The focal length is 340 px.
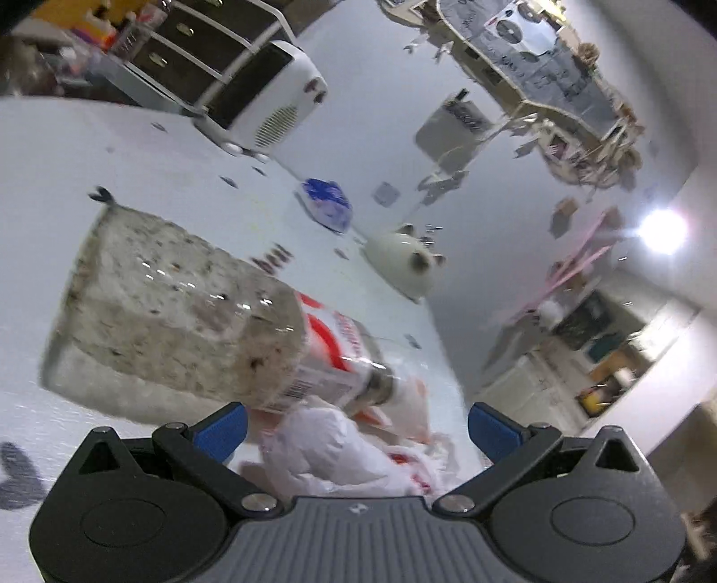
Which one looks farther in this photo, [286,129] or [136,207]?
[286,129]

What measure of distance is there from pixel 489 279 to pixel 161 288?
3.030 feet

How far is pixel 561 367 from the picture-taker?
2.612m

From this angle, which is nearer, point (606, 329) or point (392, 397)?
point (392, 397)

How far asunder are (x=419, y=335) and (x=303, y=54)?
22.09 inches

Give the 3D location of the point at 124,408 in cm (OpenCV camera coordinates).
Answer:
(-10.2, 3.5, 11.8)

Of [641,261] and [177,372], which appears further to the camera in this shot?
[641,261]

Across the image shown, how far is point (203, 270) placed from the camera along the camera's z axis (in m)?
0.125

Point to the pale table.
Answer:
(67, 180)

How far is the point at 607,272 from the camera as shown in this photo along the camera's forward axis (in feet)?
2.850

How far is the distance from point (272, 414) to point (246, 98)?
540 millimetres

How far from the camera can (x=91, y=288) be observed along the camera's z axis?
0.089 metres

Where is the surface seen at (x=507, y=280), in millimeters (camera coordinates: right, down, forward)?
(434, -139, 901)

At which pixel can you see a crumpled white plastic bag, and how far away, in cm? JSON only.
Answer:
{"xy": [332, 449], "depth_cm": 11.7}

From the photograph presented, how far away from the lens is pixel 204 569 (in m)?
0.040

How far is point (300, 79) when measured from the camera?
48.4cm

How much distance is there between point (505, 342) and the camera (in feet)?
3.244

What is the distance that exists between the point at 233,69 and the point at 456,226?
68.1cm

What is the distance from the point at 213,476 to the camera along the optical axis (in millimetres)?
69

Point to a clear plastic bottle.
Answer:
[193,310]
